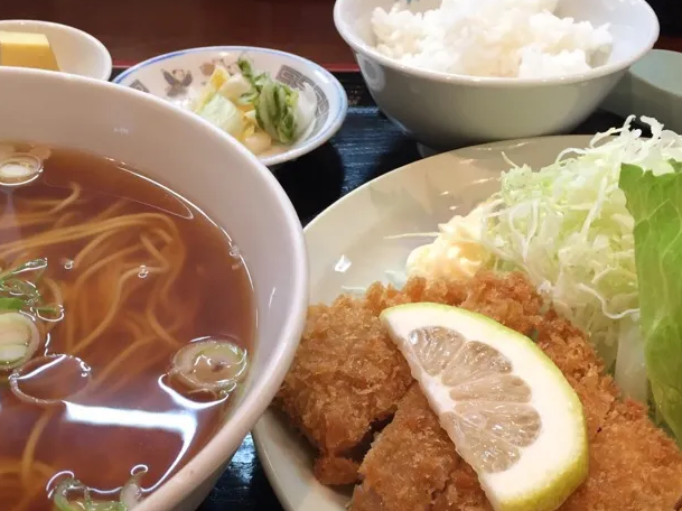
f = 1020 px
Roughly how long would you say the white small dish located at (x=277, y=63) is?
Maybe 9.4 cm.
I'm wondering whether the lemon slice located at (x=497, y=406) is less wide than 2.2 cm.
no
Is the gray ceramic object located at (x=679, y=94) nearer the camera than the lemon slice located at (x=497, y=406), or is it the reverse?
Should be the lemon slice.
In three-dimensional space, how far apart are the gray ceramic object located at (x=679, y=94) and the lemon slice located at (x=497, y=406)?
Somewhere around 19.3 cm.
